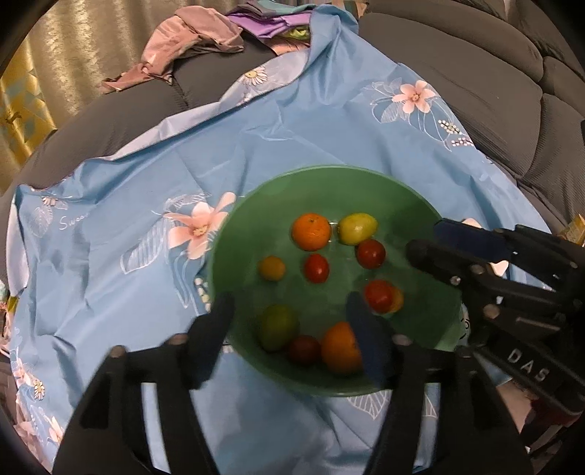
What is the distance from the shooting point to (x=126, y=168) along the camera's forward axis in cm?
37.8

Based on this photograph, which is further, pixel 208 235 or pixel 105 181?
pixel 105 181

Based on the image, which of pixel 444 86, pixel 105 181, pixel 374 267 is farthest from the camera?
pixel 444 86

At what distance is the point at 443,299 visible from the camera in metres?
0.149

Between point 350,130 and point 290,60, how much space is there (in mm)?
248

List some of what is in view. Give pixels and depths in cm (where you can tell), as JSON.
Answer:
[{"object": "green bowl", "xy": [409, 197], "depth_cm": 19.4}, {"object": "yellow lemon", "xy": [357, 229], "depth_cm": 22.9}, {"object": "cloth", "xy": [109, 273], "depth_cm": 21.9}, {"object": "grey sofa", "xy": [475, 73]}]

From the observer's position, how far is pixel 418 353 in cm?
6.3

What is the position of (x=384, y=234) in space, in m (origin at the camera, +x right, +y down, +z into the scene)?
(0.102, -0.006, 0.238)

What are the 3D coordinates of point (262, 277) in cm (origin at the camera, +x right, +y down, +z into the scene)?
(-3.2, 4.0, 22.8)

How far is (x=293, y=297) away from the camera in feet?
0.722

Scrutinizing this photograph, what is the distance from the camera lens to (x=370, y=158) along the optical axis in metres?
0.346

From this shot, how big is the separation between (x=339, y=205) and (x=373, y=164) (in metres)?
0.148

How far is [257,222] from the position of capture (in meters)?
0.219

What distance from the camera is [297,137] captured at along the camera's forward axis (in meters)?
0.394

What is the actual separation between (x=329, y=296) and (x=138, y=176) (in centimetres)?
44.5

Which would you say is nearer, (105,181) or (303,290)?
(303,290)

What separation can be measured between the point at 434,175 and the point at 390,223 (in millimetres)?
199

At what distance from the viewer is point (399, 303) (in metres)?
0.186
